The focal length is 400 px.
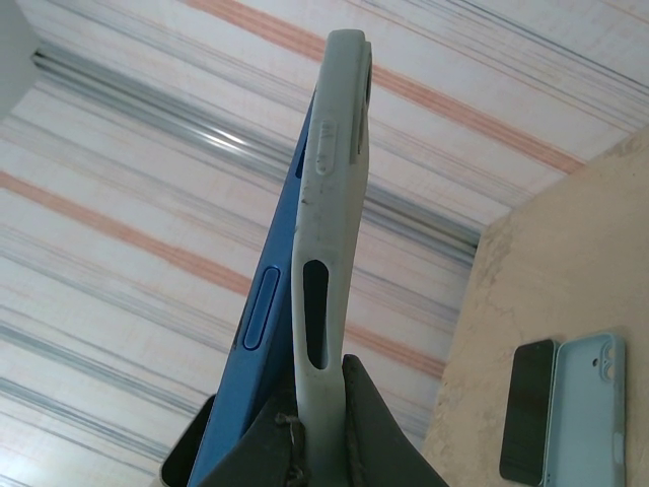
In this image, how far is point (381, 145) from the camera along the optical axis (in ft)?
2.18

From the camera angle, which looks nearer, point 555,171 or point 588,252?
point 588,252

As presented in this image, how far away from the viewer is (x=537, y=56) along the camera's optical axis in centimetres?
42.2

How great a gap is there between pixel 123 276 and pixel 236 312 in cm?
21.2

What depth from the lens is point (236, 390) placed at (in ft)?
0.28

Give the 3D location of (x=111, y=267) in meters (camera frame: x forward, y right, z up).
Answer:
(0.709, -0.377, -0.047)

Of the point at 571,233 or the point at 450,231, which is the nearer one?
the point at 571,233

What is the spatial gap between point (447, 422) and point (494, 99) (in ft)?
1.49

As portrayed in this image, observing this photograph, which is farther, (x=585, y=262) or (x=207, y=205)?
(x=207, y=205)

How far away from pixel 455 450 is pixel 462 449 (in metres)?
0.02

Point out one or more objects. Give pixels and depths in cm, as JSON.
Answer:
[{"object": "dark phone", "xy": [527, 411], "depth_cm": 41.9}, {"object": "pale blue case", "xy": [586, 411], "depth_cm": 35.3}, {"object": "blue phone", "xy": [264, 335], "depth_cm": 8.8}]

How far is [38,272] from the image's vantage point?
0.69 m

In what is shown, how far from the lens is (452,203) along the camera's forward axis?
2.394ft

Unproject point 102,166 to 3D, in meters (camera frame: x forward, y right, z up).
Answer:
(0.762, -0.421, 0.142)

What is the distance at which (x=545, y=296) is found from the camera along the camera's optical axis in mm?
490

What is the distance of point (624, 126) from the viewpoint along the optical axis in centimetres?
45.5

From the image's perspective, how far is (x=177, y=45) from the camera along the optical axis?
0.63 metres

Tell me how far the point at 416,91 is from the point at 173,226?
0.49 m
